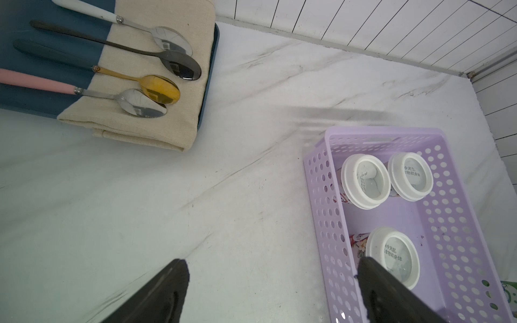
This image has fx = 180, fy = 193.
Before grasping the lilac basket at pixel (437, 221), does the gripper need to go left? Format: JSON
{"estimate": false}
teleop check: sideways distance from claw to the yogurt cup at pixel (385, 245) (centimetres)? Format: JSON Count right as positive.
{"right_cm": 14.3}
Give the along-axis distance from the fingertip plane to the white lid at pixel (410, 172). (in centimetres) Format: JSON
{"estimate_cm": 18.1}
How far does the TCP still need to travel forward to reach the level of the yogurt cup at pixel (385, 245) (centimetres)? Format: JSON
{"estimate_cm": 9.1}
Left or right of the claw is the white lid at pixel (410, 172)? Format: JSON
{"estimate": "right"}
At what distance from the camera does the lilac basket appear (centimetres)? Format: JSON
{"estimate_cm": 33.3}
